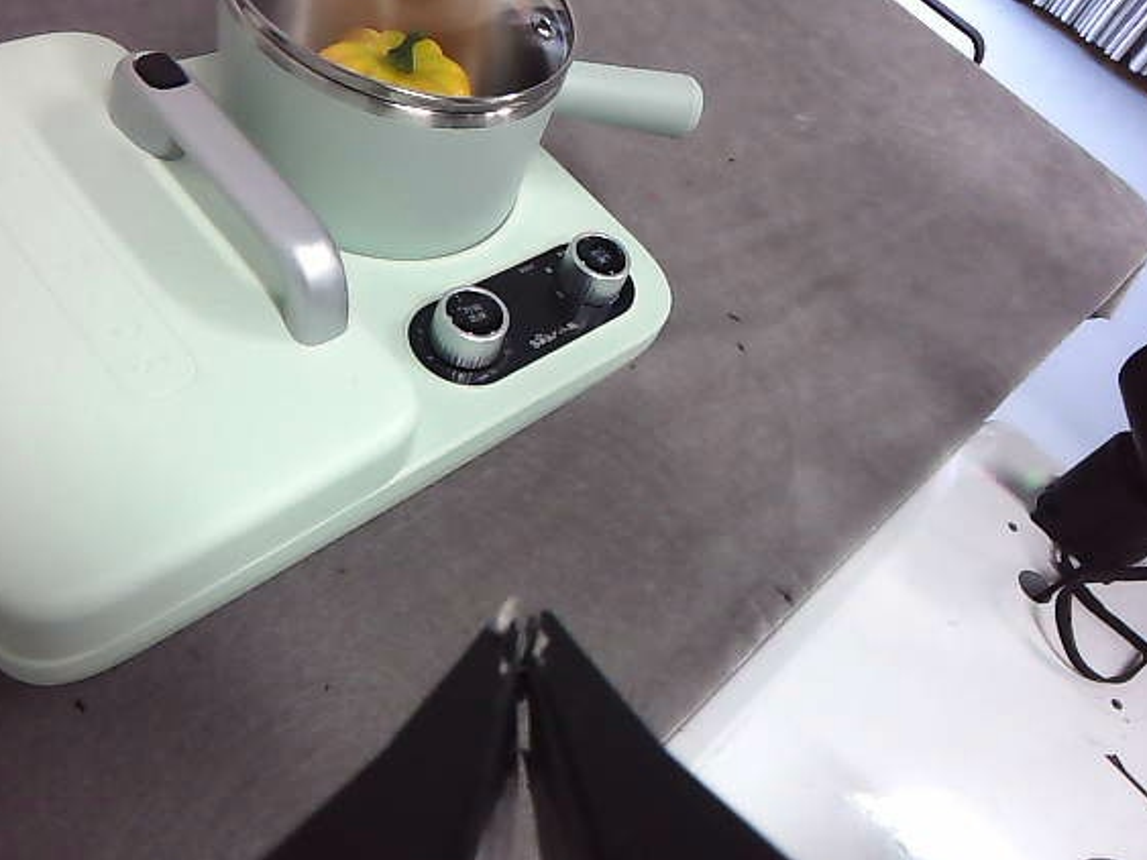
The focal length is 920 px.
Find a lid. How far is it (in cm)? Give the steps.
Position in the image: (492, 13)
Opposite edges: (253, 29), (573, 29)
Span in the image = 573 - 253 = 320 px
True span: about 14.3 cm
Depth = focal length * true span / span in the image = 920 * 14.3 / 320 = 41.1 cm
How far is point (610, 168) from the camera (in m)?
0.62
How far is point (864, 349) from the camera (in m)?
0.59
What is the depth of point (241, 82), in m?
0.39
